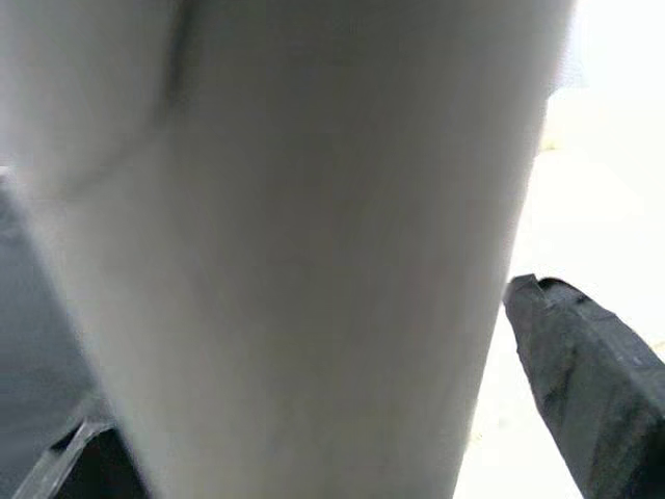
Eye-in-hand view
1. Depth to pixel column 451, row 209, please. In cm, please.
approx. 6.1 centimetres
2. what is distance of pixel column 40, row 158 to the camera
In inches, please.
approx. 3.5 inches
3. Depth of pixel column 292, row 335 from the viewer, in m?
approx. 0.070 metres
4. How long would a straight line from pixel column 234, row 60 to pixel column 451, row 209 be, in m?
approx. 0.035 metres
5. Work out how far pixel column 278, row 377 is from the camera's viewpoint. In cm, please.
approx. 10.4 centimetres
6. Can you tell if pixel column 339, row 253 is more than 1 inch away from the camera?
yes
